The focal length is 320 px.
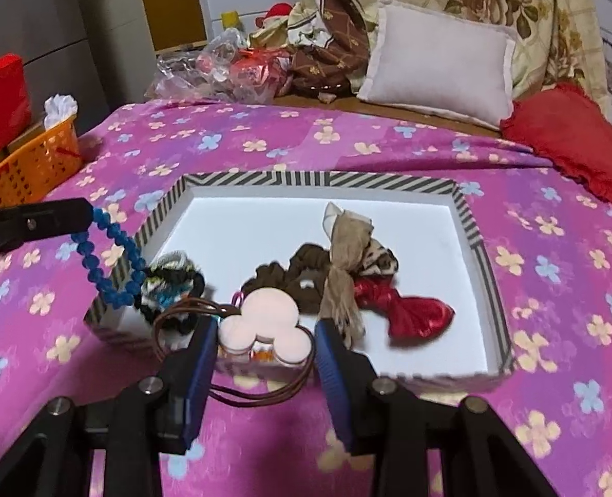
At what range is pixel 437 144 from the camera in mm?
449

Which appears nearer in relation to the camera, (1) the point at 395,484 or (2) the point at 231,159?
(1) the point at 395,484

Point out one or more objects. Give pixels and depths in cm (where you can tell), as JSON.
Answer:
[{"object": "tray", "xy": [318, 179], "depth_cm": 34.7}, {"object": "brown scrunchie", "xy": [308, 271]}, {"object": "pink mouse-head pendant", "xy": [267, 315], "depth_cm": 12.5}, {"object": "red bow", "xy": [405, 310], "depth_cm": 21.6}, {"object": "black-and-white scrunchie", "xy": [169, 284], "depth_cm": 25.5}, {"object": "leopard-print bow", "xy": [349, 258], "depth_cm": 22.8}]

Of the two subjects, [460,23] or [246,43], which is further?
[246,43]

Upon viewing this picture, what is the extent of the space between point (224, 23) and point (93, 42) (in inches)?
38.77

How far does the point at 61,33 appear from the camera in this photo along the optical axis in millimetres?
786

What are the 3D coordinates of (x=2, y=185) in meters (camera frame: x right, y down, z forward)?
(-0.530, -0.114, 0.350)

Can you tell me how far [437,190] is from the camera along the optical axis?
0.331 meters

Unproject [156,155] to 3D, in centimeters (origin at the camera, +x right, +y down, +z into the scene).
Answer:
(-26.9, -17.3, 50.9)

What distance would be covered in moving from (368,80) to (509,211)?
558 millimetres

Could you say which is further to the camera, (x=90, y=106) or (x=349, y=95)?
(x=90, y=106)

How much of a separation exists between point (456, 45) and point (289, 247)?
74.7 centimetres

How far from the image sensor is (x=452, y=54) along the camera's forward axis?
627 millimetres

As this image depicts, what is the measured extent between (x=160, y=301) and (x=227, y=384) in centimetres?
9.8

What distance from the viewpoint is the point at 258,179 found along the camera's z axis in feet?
1.166

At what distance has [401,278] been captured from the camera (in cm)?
27.2

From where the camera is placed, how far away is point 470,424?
61 mm

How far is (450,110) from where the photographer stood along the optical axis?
65.0 centimetres
